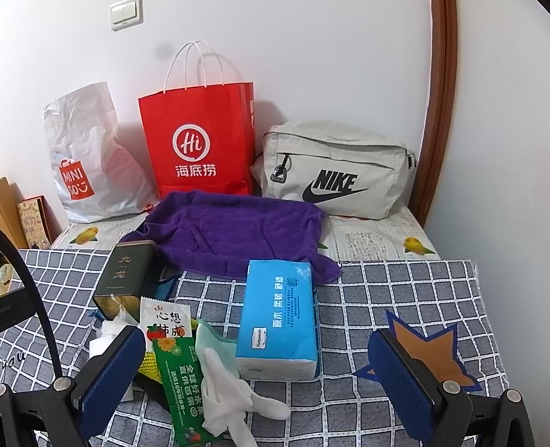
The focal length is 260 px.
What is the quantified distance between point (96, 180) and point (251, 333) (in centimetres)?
46.3

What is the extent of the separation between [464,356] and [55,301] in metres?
0.68

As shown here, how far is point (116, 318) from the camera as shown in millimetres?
294

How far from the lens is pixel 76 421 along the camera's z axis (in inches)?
1.63

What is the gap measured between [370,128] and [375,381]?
598 mm

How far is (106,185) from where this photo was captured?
19.07 inches

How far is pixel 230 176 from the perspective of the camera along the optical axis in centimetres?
55.6

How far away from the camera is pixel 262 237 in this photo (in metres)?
0.49

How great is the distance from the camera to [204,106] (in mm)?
474

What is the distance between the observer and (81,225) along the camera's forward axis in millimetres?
537

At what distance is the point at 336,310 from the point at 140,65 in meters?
0.70

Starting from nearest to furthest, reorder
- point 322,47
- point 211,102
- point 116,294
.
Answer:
point 116,294, point 211,102, point 322,47

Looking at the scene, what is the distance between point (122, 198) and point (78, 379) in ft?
1.85

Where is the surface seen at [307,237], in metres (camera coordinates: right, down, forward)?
(0.058, 0.024, 0.460)

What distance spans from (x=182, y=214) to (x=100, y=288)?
0.28m

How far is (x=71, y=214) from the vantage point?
526mm

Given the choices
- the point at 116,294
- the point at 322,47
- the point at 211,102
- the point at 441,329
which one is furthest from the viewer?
the point at 322,47

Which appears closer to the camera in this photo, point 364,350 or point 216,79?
point 364,350

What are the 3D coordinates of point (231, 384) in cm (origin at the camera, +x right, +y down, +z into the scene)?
(-4.0, 15.4, 21.6)

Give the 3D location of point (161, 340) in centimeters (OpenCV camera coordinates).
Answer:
(-12.0, 12.1, 23.8)

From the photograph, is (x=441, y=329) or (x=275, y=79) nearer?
(x=441, y=329)

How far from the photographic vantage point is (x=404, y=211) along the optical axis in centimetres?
61.5

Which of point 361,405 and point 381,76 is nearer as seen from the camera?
point 361,405
